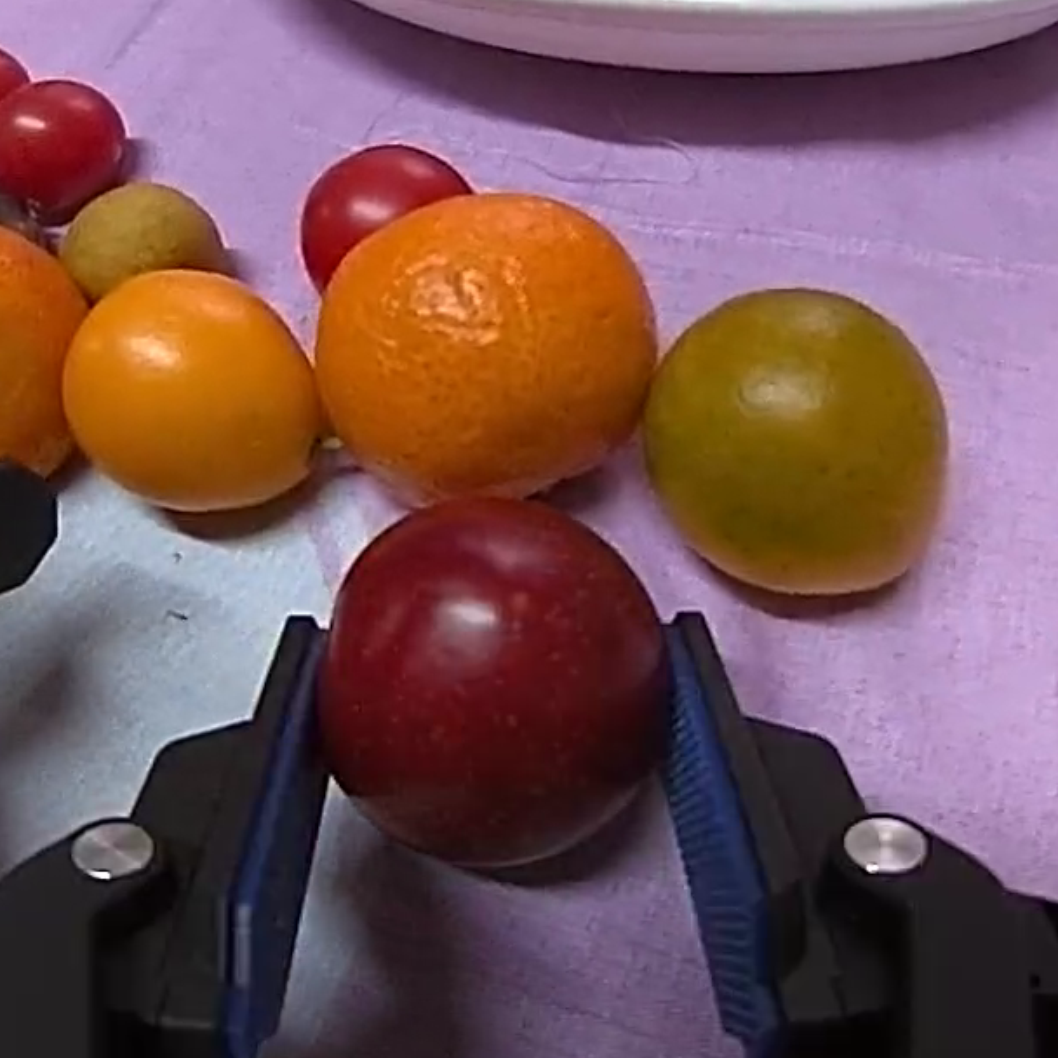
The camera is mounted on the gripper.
If a printer prints this photo starting from its bottom edge, which of the green-orange citrus or the dark red plum gets printed first?
the dark red plum
Packing a shelf left to right in the order shown in the photo, does the green-orange citrus go in before or after the dark red plum?
after
A hand sweeping in sideways from the left side of the frame would come level with which one first, the dark red plum or the green-orange citrus?
the dark red plum
